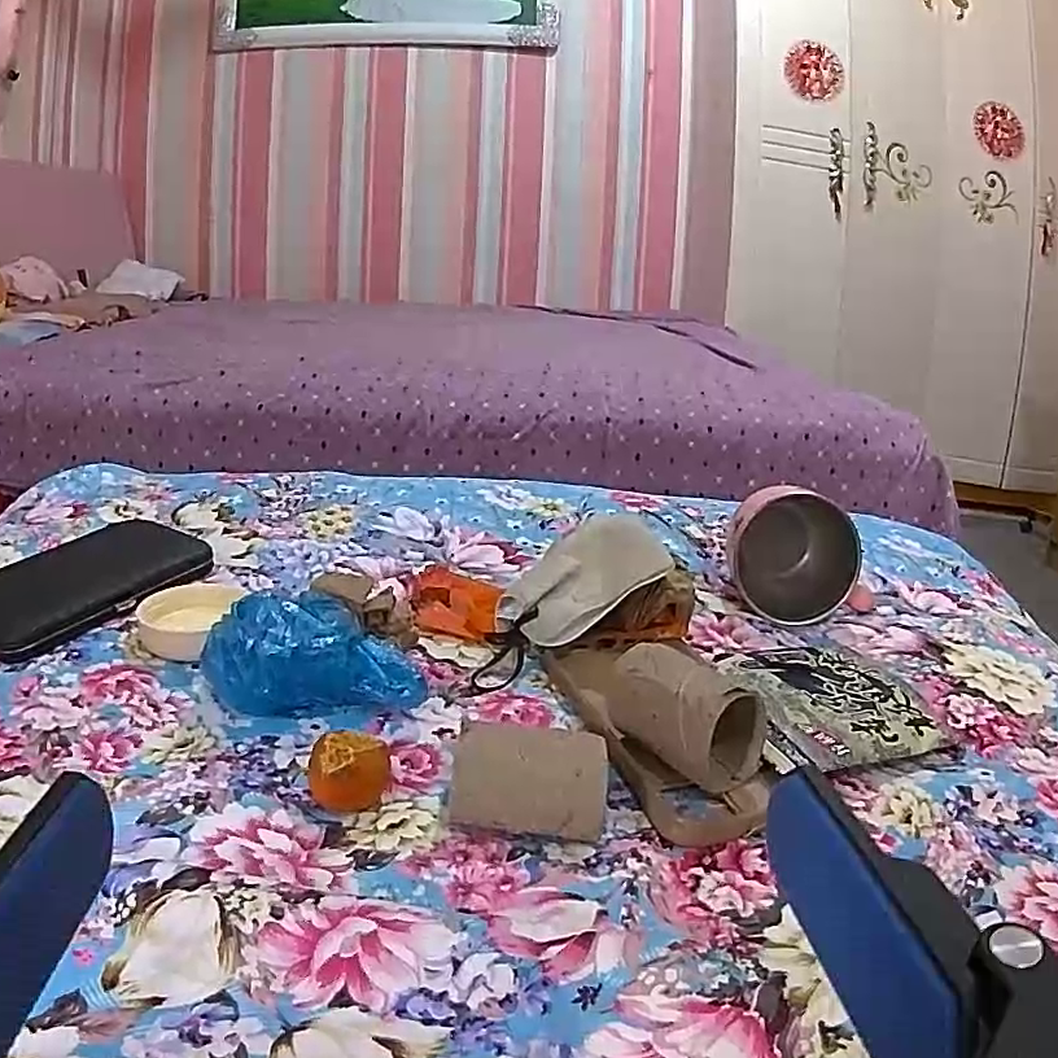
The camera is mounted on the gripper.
Which way, left or right, should the view swing so the shot moves off the orange scrap at pixel (346, 772) and onto the cardboard roll at pixel (529, 785)? Right
Is the pixel column number of the orange scrap at pixel (346, 772) lower than that of the image's centre column? Yes
